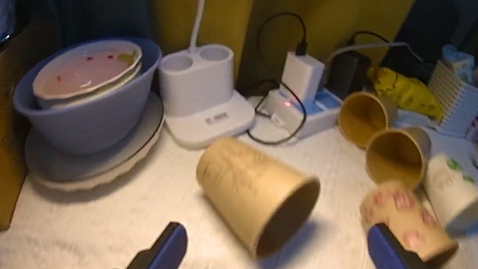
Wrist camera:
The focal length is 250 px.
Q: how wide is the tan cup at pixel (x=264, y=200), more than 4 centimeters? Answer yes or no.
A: Yes.
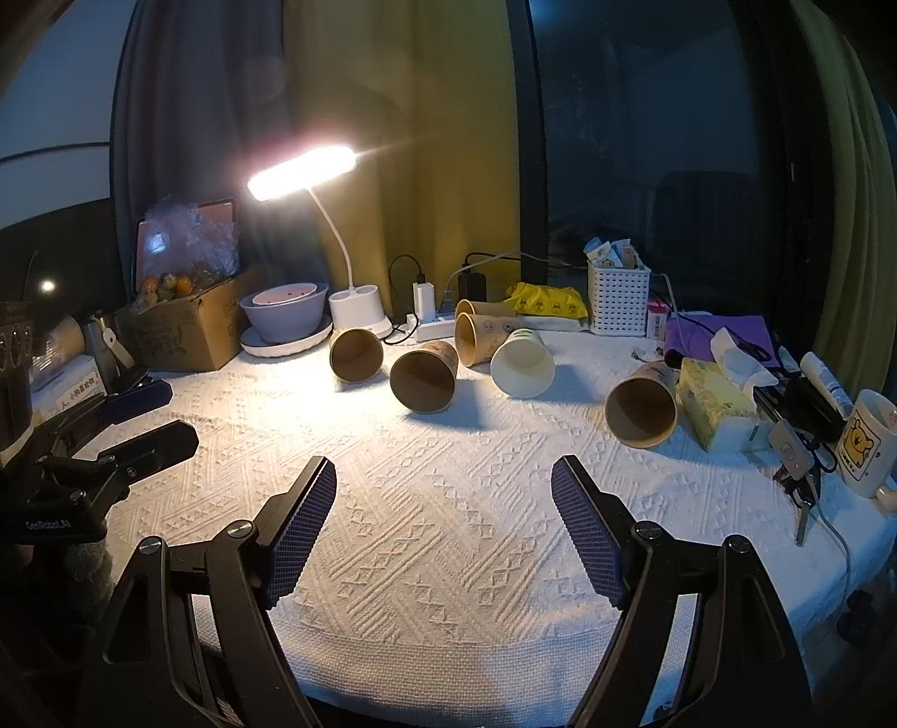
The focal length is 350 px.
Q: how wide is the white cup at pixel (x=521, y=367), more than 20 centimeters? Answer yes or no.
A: No.
